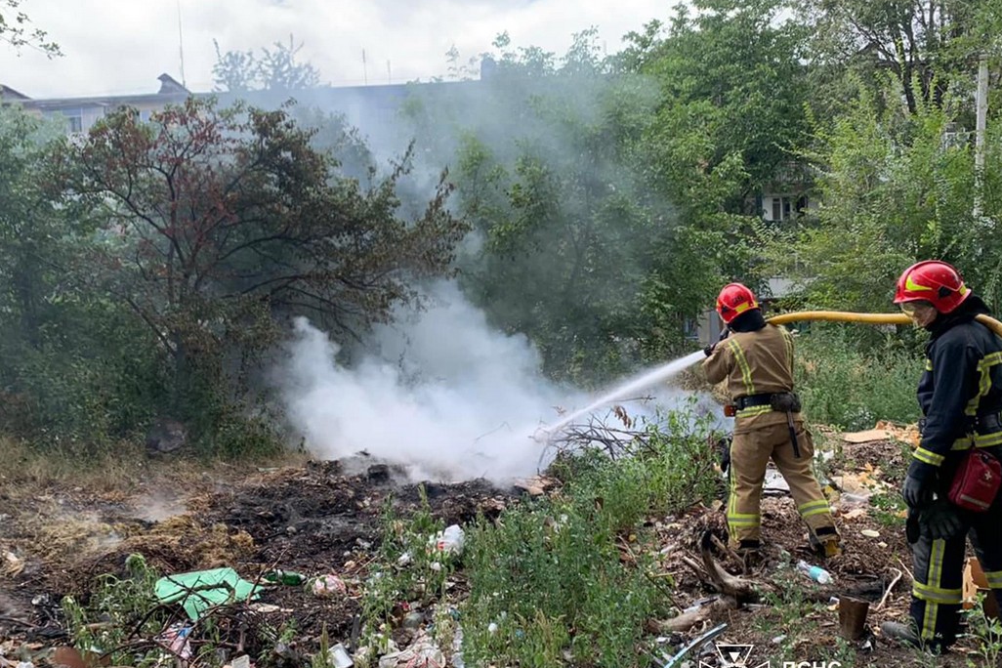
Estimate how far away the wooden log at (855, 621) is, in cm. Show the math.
Opposite edges: (853, 597), (853, 641)
Actual size ≈ 20.3 cm
Apparent size = 641 − 597 = 44 px
Focal length ≈ 780 px
Distance from the camera = focal length × actual size ÷ apparent size = 780 × 20.3 ÷ 44 = 359.9 cm
